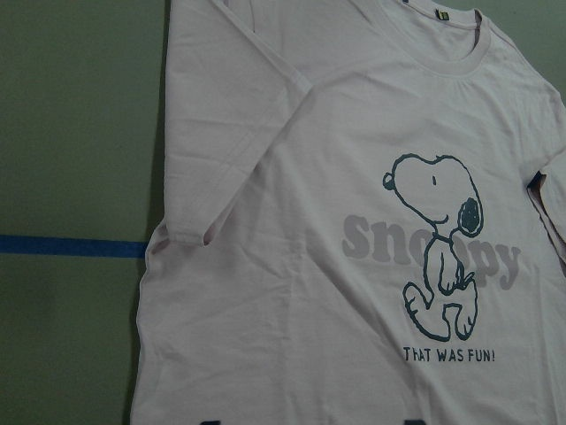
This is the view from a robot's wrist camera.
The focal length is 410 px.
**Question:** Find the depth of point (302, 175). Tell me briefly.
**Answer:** 12.6 inches.

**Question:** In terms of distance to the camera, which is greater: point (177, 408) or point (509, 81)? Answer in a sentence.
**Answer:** I think point (509, 81).

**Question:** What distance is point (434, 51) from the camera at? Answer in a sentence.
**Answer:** I'd estimate 16.8 inches.

